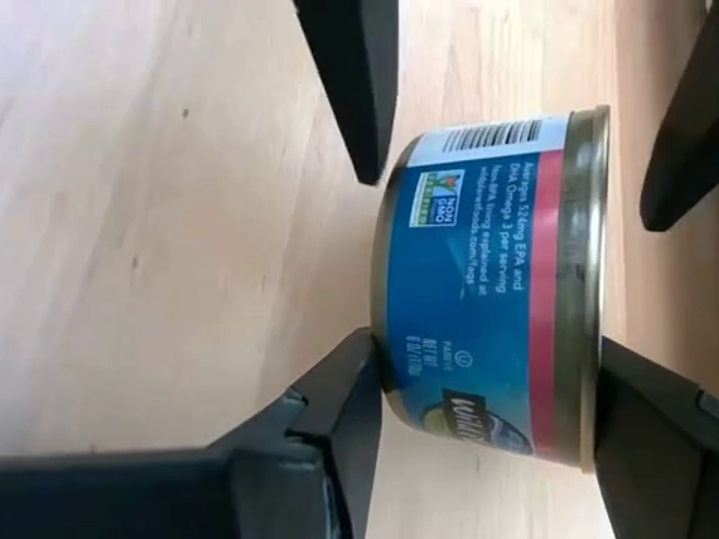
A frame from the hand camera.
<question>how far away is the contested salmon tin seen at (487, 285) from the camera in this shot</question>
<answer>About 3.3 in</answer>
